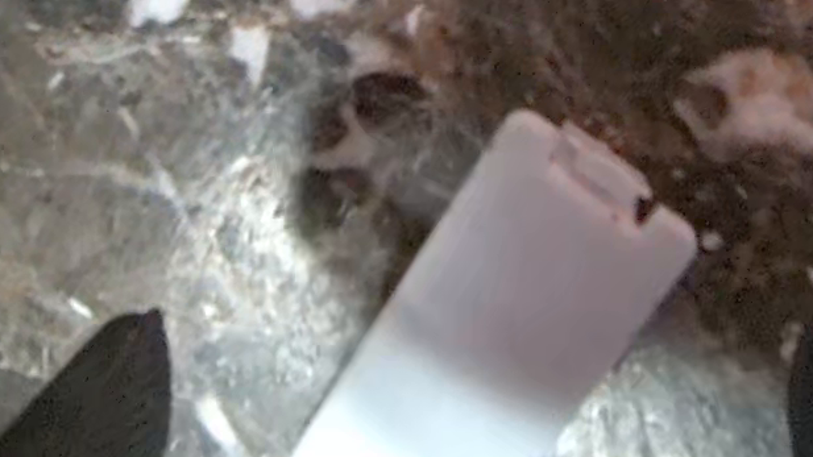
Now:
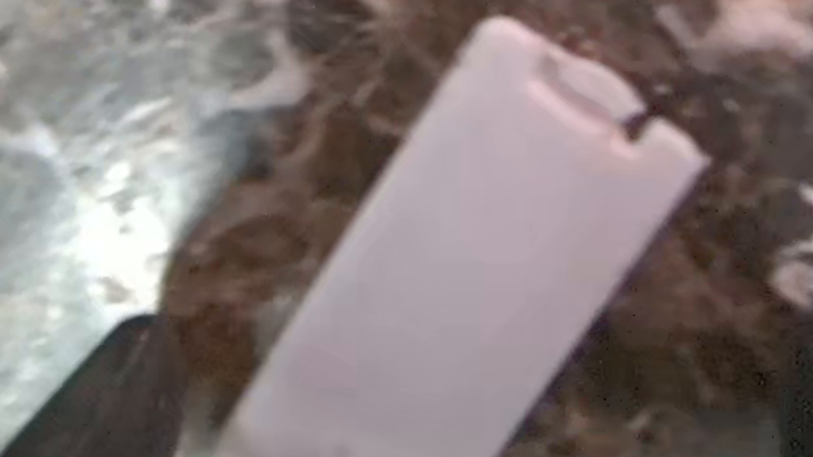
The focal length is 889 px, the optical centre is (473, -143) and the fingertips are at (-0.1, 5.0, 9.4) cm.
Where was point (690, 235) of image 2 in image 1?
[704, 306]
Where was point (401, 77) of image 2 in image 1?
[449, 149]
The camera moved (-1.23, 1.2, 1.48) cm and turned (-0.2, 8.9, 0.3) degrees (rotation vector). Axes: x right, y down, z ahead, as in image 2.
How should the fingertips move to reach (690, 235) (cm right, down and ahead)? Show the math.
Same point in image 1: (704, 306)
Lens distortion: small
With the camera's turn undone = (704, 306) rotated by (0.2, -8.9, -0.3) degrees = (563, 289)
Parallax in x = 563 - 690 = -127 px
Pixels from centre = 563 - 473 = 90 px
Depth = (focal length * move right - pixels from centre * move ahead) / parallax = (889 * (-1.23) - 90 * 1.48) / (-127) = (-1093.47 - 133.2) / (-127) = -1226.67 / (-127) = 9.7 cm
Right of the camera: about 2.3 cm
Down from the camera: about 3.8 cm
From the fingertips = (right, down, depth) - fingertips = (2.3, 3.8, 9.7) - (-0.1, 5.0, 9.4) = (2.4, -1.2, 0.3) cm
Between the fingers? maybe
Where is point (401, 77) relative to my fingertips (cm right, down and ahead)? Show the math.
Same point in image 1: (449, 149)
Lens distortion: small
With the camera's turn undone = (449, 149) rotated by (0.2, -8.9, -0.3) degrees = (311, 151)
Parallax in x = 311 - 401 = -90 px
Pixels from centre = 311 - 473 = -162 px
Depth = (focal length * move right - pixels from centre * move ahead) / parallax = (889 * (-1.23) - (-162) * 1.48) / (-90) = (-1093.47 - (-239.76)) / (-90) = -853.71 / (-90) = 9.5 cm
Right of the camera = (x - centre x) * depth / focal length = (401 - 473) * 9.5 / 889 = -0.8 cm
Down from the camera = (y - centre y) * depth / focal length = (77 - (-143)) * 9.5 / 889 = 2.4 cm
From the fingertips = (right, down, depth) - fingertips = (-0.8, 2.4, 9.5) - (-0.1, 5.0, 9.4) = (-0.7, -2.6, 0.1) cm
Between the fingers? no
